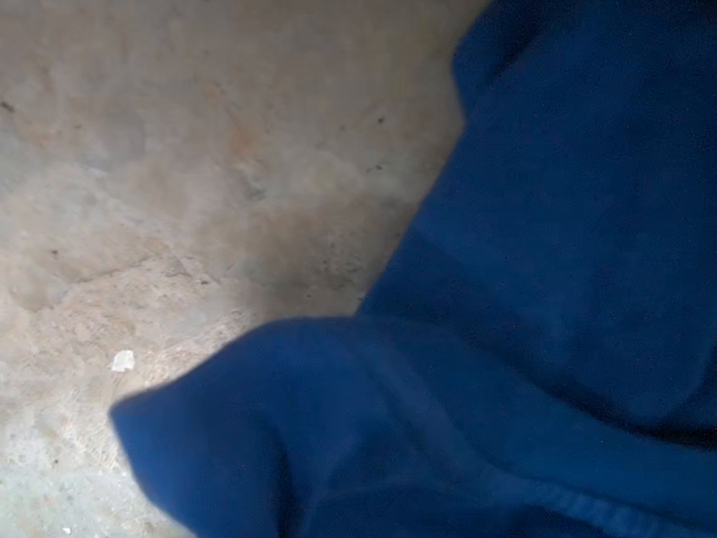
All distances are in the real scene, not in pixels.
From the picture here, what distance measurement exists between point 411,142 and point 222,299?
0.227ft

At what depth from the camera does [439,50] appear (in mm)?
125

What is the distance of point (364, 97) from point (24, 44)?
10.8 centimetres

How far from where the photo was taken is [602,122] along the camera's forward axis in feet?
0.389

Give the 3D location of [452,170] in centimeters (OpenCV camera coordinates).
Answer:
(2.2, -2.3, 12.0)

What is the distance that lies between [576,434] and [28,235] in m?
0.172

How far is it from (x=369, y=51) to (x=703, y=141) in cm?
7.8

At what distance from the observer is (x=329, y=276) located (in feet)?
0.420

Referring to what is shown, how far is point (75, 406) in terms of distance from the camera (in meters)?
0.125

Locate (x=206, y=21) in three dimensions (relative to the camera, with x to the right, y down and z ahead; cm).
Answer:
(-4.5, -6.7, 12.0)

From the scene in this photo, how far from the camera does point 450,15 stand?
0.409 feet

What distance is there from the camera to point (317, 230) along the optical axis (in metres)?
0.127

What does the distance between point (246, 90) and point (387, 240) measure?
5.8cm

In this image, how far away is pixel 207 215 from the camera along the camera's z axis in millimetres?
124

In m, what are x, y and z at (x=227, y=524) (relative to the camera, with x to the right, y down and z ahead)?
(-0.026, 0.048, 0.076)

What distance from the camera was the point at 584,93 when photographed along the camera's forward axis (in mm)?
118

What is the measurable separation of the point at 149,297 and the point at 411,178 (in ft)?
0.286

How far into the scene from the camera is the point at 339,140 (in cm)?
12.5
